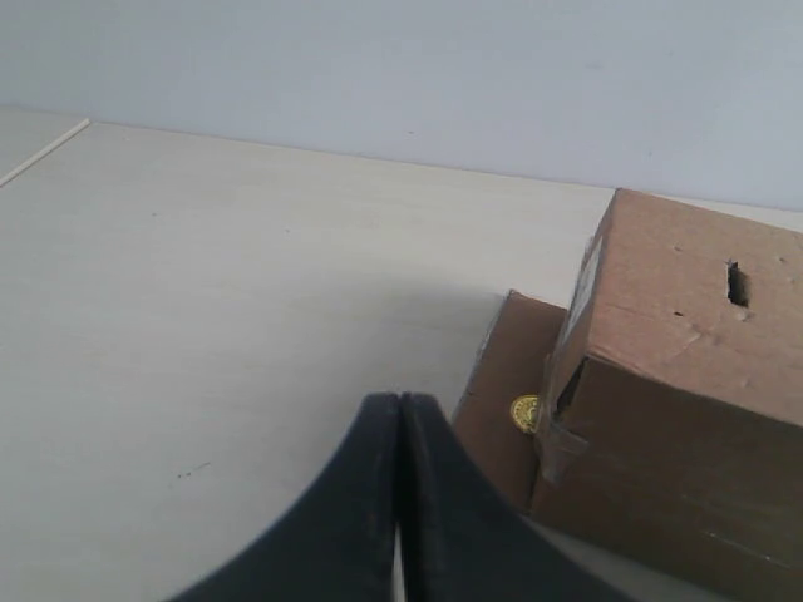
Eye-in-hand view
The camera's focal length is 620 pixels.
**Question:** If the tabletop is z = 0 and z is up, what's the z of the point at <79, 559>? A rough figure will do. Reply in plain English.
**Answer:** Its height is 0 centimeters.

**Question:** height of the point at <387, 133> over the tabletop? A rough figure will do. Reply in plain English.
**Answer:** Its height is 3 centimeters.

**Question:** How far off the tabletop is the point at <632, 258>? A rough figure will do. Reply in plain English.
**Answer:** It's 11 centimeters up.

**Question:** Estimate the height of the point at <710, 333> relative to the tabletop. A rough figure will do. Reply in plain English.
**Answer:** It's 11 centimeters up.

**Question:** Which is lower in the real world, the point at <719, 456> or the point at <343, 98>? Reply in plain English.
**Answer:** It's the point at <343, 98>.

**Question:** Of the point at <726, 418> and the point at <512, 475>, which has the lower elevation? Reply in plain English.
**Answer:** It's the point at <512, 475>.

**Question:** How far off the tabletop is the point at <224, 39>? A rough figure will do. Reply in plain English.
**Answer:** Its height is 11 centimeters.

